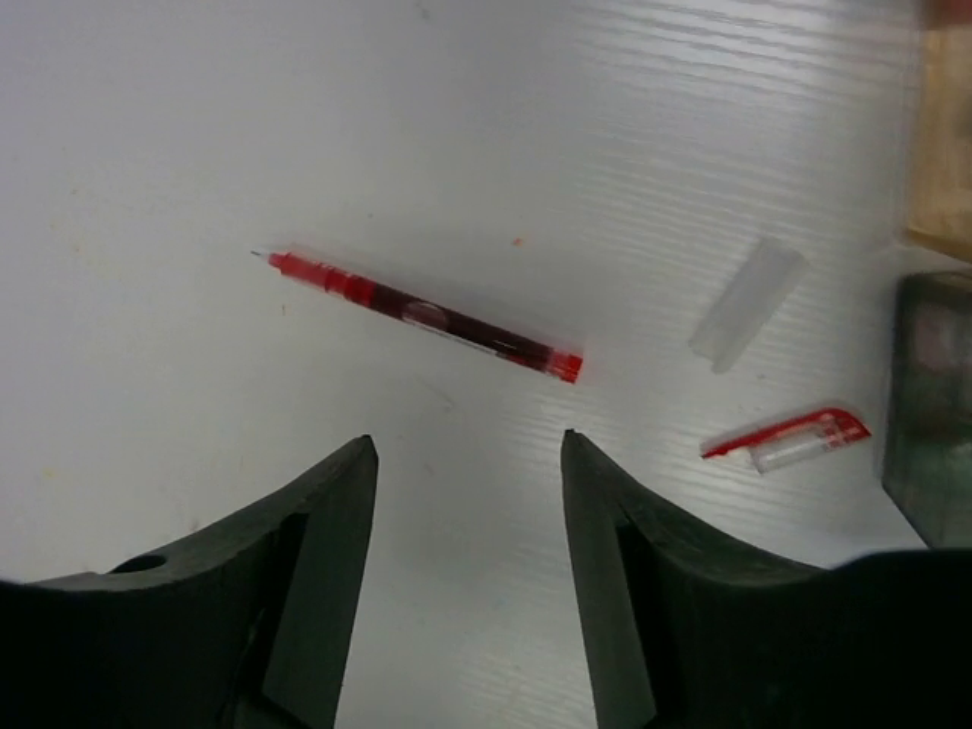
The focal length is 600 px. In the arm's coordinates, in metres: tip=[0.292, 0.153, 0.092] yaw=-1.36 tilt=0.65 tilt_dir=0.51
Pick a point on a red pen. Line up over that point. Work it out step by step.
Red pen: pixel (514, 348)
Spot straight below the gripper: (516, 376)
Offset right in the picture ≈ 0.000 m
Offset up in the picture ≈ 0.011 m
Picture right, in the arm's axes = (cos(yaw), sin(yaw)) = (cos(-1.36), sin(-1.36)) = (0.209, -0.978)
Picture up, in the arm's axes = (-sin(yaw), cos(yaw)) = (0.978, 0.209)
Move = offset right × picture right + offset up × picture up = 0.000 × (0.209, -0.978) + 0.011 × (0.978, 0.209) = (0.011, 0.002) m
Goal = tip + move = (0.292, 0.153) + (0.011, 0.002) = (0.303, 0.155) m
Distance to move = √(0.011² + 0.002²) = 0.011 m
Lined up already (within 0.02 m)? 0.011 < 0.02, so yes
